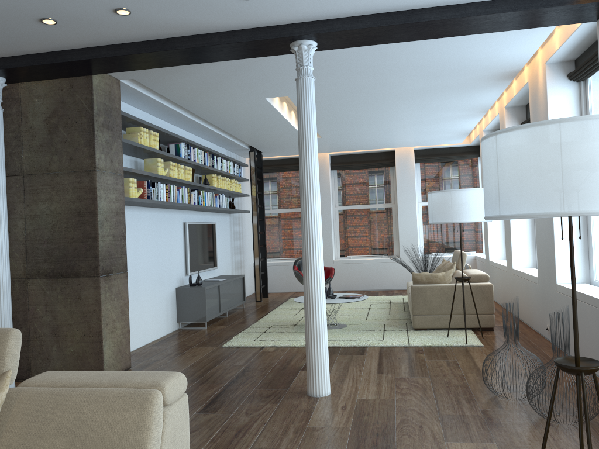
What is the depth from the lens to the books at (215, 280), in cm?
847.5
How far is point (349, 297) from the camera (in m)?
7.05
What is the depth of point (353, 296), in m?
7.07
